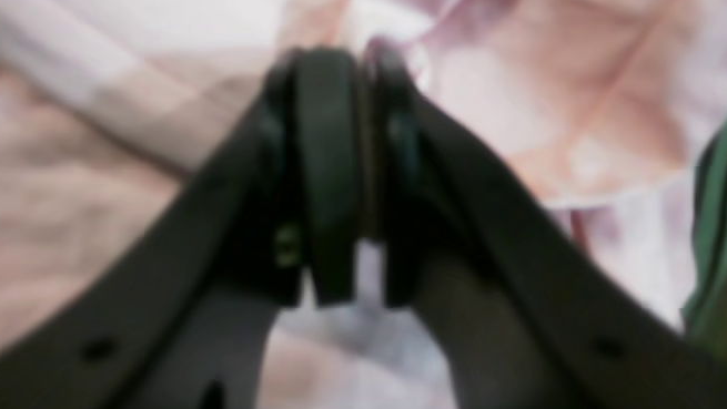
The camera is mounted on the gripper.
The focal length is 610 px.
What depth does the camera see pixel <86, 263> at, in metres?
about 0.130 m
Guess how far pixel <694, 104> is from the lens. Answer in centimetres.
about 12.4 cm
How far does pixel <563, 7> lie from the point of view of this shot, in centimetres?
about 12.6 cm
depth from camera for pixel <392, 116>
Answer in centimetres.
about 9.4 cm
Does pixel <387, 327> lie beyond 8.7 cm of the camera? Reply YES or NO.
YES
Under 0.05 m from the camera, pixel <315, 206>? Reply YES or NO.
NO
